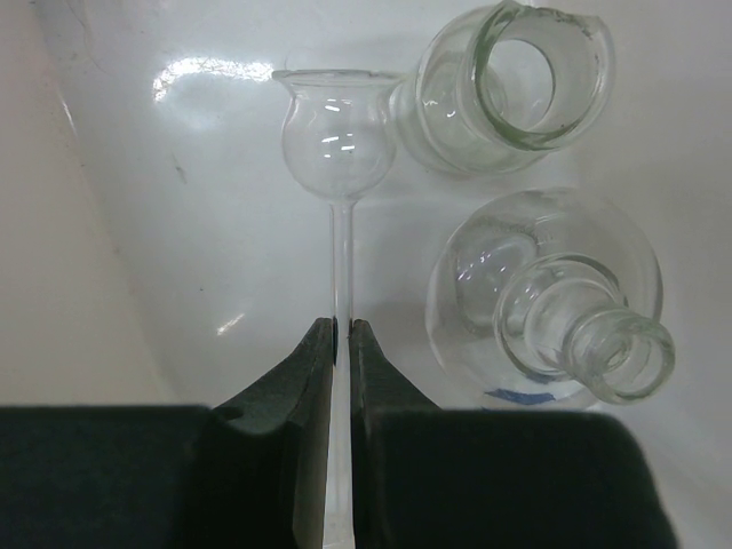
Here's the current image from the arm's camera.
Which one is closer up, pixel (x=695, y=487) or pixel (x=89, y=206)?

Pixel (x=89, y=206).

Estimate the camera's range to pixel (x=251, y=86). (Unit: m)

0.169 metres.

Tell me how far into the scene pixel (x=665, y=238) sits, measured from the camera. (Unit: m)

0.191 metres.

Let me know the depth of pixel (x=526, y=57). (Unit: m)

0.172 metres.

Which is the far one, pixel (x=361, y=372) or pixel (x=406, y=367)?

Pixel (x=406, y=367).

